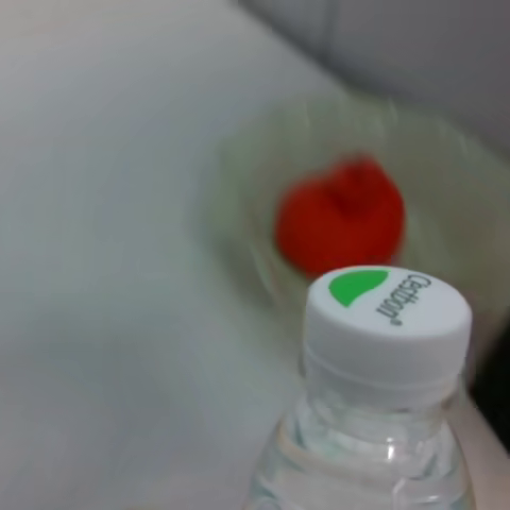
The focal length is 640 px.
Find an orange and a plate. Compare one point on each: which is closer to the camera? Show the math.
Orange: at (341, 217), depth ≈ 42.5 cm
Plate: at (255, 171), depth ≈ 49.6 cm
Comparison: 42.5 < 49.6
Closer to the camera: orange
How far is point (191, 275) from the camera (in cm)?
44.8
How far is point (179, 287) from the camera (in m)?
0.439
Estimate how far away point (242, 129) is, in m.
0.491
